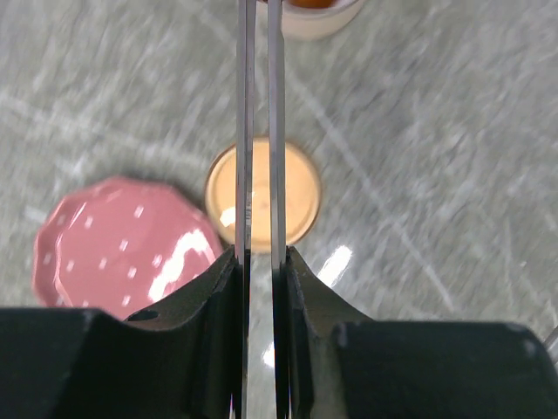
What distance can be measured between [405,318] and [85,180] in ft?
1.17

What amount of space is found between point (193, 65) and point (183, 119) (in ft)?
0.16

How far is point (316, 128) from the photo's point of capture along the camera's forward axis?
1.068ft

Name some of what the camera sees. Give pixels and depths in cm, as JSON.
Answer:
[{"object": "tan lid", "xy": [301, 191], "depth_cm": 32.5}, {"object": "pink dotted plate", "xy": [113, 249], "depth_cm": 33.9}]

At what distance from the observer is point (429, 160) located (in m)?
0.33

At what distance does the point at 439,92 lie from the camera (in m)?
0.32

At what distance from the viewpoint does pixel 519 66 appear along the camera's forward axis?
313mm

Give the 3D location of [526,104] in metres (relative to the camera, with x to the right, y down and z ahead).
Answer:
(0.235, -0.101, 0.319)

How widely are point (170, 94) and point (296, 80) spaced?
120 mm

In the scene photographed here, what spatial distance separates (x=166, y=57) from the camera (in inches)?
12.45

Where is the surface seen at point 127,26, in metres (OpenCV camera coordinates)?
(-0.139, -0.171, 0.312)

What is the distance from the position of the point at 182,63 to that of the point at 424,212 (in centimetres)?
27.3

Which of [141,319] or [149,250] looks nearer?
[141,319]

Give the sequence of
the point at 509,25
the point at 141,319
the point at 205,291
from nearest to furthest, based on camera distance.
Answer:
the point at 141,319
the point at 205,291
the point at 509,25

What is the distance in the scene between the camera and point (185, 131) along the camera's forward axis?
1.075ft

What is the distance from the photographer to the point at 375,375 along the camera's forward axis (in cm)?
3.2

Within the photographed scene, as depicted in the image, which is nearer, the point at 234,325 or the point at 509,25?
the point at 234,325

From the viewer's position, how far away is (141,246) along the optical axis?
1.107 feet
